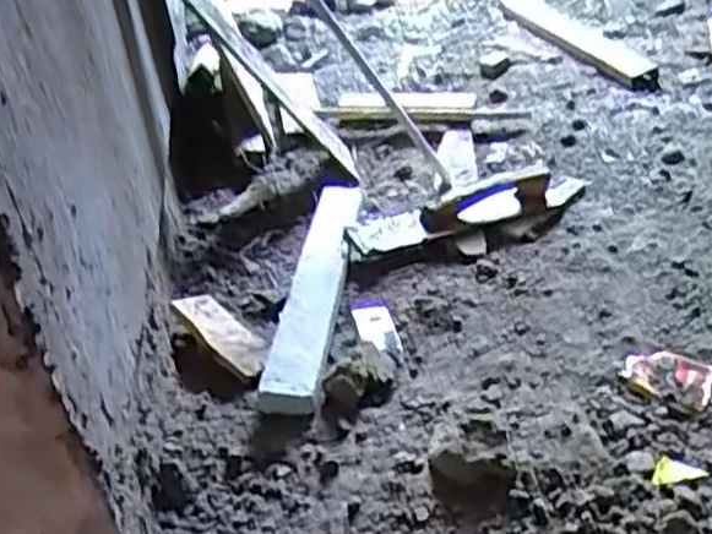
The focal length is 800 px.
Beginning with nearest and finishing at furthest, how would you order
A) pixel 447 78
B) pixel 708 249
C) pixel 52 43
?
pixel 52 43 → pixel 708 249 → pixel 447 78

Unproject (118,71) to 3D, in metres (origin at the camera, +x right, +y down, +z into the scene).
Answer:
(-0.354, -0.292, 1.216)

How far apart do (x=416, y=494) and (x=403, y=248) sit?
522mm

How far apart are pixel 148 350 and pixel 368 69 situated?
1196 mm

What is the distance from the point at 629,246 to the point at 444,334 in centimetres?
37.8

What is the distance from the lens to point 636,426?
3.252 ft

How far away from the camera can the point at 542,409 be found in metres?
1.022

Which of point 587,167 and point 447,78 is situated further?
point 447,78

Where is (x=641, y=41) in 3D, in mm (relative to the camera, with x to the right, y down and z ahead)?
(746, -591, 2070)

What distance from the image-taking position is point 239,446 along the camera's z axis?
103.4 centimetres

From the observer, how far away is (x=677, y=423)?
3.265ft

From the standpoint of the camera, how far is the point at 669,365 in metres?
1.058

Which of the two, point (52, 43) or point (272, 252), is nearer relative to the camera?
point (52, 43)

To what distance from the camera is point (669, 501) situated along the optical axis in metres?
0.895

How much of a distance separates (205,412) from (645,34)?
1614mm

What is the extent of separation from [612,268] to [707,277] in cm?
14.4

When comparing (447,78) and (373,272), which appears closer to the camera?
(373,272)

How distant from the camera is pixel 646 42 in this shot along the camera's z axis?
6.759 ft

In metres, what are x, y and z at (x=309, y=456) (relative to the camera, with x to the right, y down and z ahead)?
(-0.058, 0.237, 1.008)

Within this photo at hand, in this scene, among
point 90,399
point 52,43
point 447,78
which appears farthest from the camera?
point 447,78

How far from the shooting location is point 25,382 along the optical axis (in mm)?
498

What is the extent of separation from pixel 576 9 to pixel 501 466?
1765 mm

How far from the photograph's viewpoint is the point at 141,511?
903 mm
